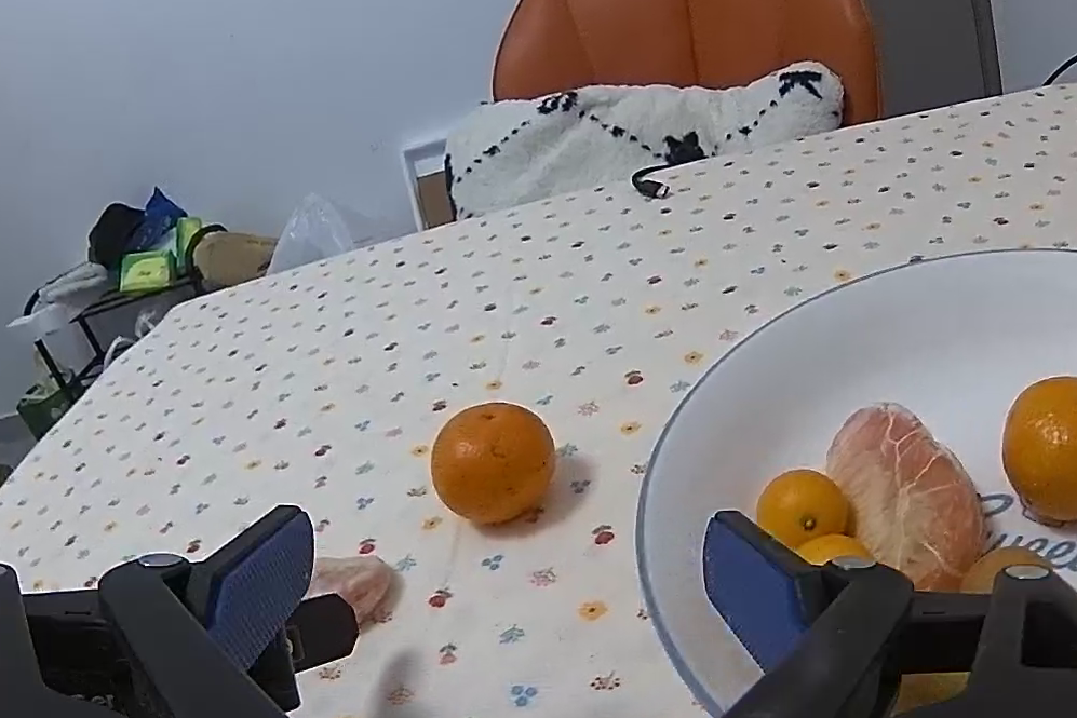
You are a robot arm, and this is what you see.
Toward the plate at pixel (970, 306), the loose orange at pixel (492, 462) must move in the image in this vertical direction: up.
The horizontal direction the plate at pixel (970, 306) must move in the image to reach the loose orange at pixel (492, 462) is left.
